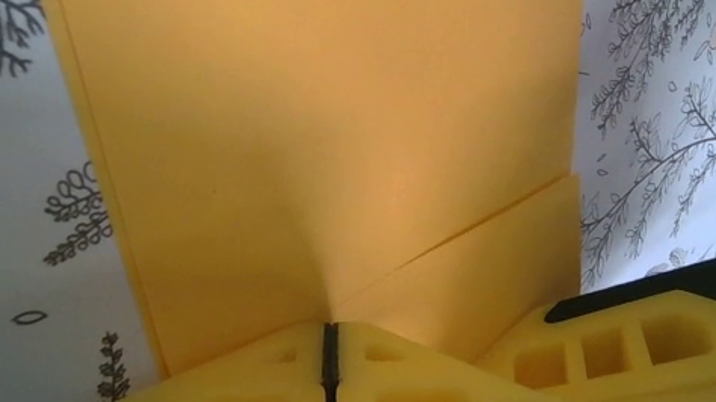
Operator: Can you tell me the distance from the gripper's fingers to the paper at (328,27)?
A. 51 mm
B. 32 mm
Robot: A
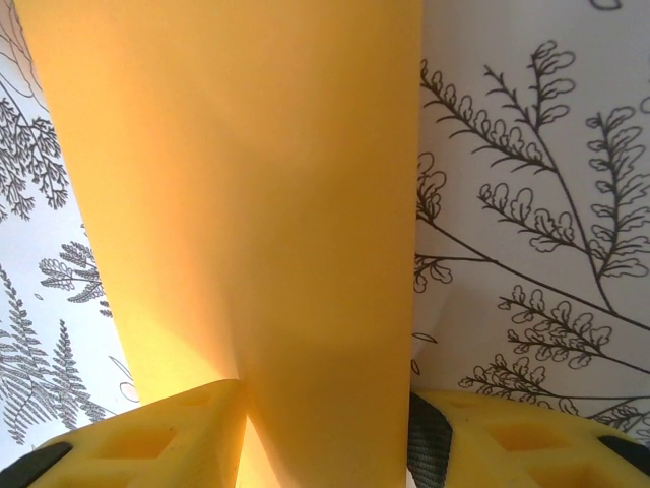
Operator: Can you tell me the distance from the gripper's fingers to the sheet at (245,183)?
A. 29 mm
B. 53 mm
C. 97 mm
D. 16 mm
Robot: B
